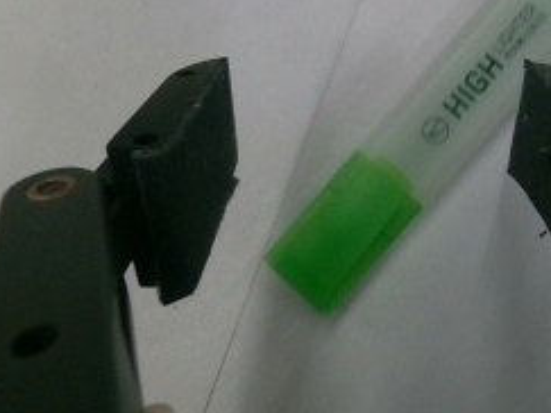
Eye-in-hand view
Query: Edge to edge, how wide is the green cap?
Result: 0.9 inches.
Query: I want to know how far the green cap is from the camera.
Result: 5.2 inches.
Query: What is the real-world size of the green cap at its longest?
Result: 1.7 inches.
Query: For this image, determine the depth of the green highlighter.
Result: 5.1 inches.
